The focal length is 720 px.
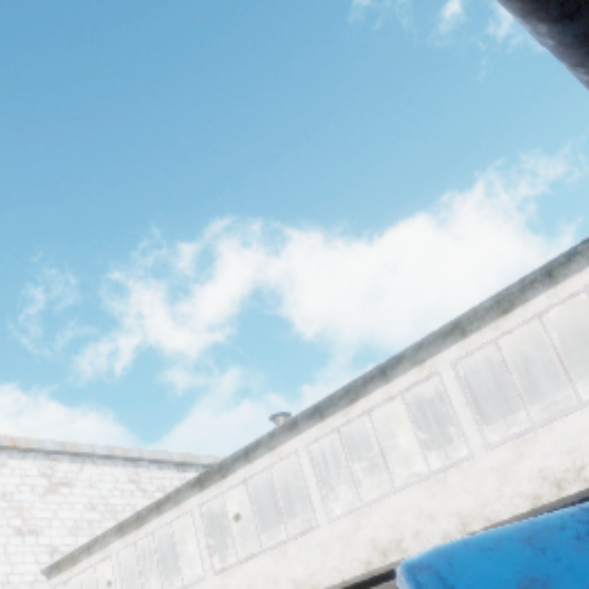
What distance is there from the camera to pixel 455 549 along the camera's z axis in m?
3.64

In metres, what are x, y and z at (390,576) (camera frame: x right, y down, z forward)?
(1.56, 4.90, 12.08)

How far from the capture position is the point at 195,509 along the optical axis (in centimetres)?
1477

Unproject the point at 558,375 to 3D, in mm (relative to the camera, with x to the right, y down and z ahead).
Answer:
(4812, 1654, 14183)

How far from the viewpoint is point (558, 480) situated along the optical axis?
10.2 m

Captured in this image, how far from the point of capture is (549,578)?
343cm

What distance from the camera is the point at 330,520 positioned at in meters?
12.5

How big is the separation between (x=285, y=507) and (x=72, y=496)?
672 cm

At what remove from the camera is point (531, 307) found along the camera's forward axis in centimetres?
1107

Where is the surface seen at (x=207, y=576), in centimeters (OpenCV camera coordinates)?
(-187, 590, 1410)

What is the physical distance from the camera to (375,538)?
38.6 ft

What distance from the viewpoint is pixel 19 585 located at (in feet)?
56.5

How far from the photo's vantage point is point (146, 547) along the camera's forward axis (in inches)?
778
